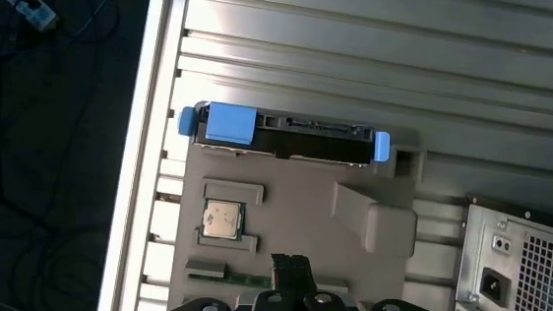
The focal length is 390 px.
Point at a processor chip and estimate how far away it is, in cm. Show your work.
Pixel: (222, 216)
Edges: (203, 217), (241, 221)
Apparent size = sqrt((241 - 203)^2 + (221 - 217)^2) = 38 px
Physical size ≈ 3.5 cm
Depth = focal length * physical size / apparent size = 390 * 3.5 / 38 = 35.9 cm
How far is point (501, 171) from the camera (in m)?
0.38
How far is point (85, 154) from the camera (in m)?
1.16
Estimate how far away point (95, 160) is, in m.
1.16
